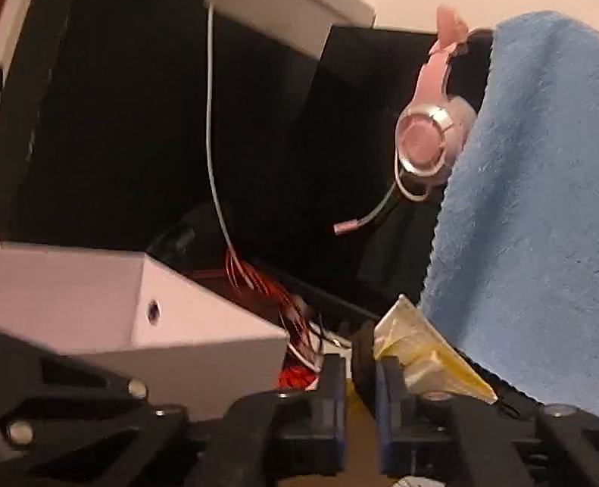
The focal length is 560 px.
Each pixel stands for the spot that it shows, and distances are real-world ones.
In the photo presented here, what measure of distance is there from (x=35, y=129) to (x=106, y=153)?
3.50 inches

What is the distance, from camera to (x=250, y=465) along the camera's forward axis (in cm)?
7.1

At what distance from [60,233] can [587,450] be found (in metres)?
0.59

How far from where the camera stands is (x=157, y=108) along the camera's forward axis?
61.8 centimetres

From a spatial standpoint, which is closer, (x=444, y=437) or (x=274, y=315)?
(x=444, y=437)

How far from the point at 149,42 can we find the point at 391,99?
0.29 meters

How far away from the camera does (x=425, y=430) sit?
0.09 m

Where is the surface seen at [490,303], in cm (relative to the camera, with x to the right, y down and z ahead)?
(19.0, 6.0, 53.9)

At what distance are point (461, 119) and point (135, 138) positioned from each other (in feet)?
1.16

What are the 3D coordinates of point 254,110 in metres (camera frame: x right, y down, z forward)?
(-0.059, -0.169, 0.706)

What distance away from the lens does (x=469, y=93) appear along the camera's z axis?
0.54 meters

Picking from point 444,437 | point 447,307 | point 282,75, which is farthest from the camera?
point 282,75

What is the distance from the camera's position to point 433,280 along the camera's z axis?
0.51 m

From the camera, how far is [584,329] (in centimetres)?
47.3

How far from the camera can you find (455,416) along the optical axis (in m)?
0.09

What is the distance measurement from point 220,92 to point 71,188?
0.707ft

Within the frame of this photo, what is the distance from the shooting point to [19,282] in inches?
18.22

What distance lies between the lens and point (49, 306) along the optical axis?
495 mm

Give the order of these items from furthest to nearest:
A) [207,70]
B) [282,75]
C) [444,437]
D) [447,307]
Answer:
[282,75] > [207,70] > [447,307] > [444,437]

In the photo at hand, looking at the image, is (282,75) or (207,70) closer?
(207,70)

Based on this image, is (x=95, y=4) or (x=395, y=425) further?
(x=95, y=4)

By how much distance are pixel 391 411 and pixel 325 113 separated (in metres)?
0.64

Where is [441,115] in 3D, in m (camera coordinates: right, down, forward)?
(0.138, -0.126, 0.533)
